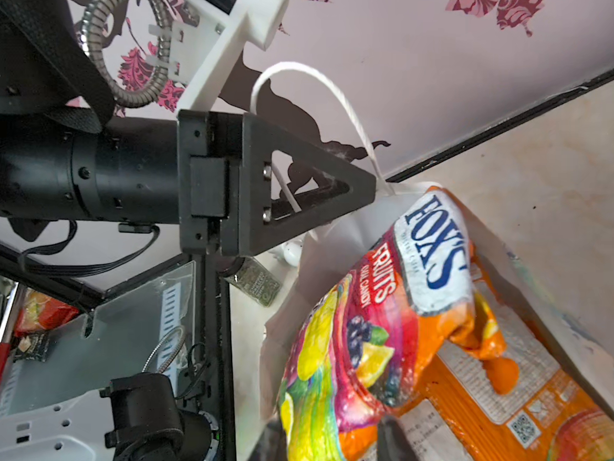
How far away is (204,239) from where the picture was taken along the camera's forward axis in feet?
0.58

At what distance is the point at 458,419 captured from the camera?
0.562 feet

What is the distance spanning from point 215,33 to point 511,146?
45.0 cm

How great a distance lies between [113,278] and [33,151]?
58.2cm

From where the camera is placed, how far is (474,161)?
500 millimetres

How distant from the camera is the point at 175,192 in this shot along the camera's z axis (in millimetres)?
188

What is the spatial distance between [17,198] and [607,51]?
722 millimetres

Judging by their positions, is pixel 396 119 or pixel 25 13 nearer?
pixel 25 13

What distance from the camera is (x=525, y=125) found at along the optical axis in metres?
0.49

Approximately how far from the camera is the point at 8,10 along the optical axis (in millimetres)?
141

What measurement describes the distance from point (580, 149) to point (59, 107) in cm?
54.4

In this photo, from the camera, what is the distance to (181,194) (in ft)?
0.57

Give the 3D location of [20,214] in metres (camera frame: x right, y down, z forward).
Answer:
(-0.152, -0.008, 0.198)

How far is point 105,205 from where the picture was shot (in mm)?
192

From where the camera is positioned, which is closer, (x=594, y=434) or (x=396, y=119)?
(x=594, y=434)

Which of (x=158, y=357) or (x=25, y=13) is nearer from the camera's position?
(x=25, y=13)

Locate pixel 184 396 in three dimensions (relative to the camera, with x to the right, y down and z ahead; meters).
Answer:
(-0.164, 0.209, 0.484)

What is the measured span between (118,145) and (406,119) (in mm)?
459

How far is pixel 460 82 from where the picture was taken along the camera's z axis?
0.51m

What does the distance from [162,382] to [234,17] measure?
349 millimetres

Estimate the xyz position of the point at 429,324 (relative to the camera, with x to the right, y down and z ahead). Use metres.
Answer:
(0.046, 0.033, 0.129)

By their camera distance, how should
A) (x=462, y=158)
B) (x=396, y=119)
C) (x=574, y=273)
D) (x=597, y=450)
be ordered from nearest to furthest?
(x=597, y=450) → (x=574, y=273) → (x=462, y=158) → (x=396, y=119)

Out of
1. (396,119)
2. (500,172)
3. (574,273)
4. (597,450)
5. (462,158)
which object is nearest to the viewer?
(597,450)
